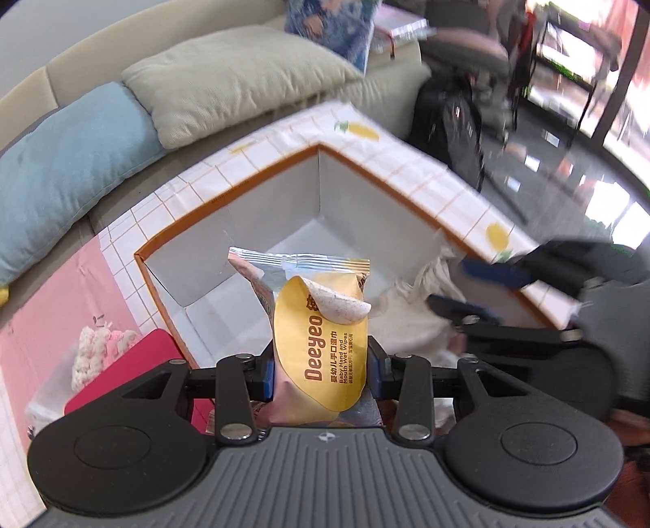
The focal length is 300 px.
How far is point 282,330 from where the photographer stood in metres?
0.12

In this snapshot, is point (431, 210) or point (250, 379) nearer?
point (250, 379)

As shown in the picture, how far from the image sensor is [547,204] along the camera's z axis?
3.317 feet

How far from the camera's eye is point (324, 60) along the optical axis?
20.63 inches

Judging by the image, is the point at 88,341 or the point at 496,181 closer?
the point at 88,341

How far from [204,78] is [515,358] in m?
0.59

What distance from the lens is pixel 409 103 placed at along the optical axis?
774 mm

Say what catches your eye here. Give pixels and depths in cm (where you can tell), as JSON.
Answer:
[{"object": "beige pillow", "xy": [231, 89], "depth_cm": 44.0}, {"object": "sofa", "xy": [81, 69]}, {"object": "white cloth", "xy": [410, 312]}, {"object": "open fabric storage box", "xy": [365, 203], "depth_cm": 29.6}]

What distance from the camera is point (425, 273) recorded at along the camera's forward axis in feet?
0.78

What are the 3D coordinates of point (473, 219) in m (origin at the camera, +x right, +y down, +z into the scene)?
(0.208, -0.074, 0.388)

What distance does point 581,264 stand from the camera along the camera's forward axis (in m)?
0.13

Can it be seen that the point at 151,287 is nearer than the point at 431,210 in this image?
Yes

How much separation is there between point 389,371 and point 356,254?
259 millimetres

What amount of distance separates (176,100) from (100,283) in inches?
12.82

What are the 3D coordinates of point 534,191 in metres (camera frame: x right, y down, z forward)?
(0.890, -0.343, 1.045)

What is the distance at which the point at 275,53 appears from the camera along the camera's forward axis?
489mm

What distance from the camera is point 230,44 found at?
0.51 metres

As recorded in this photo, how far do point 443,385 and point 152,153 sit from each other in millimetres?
536
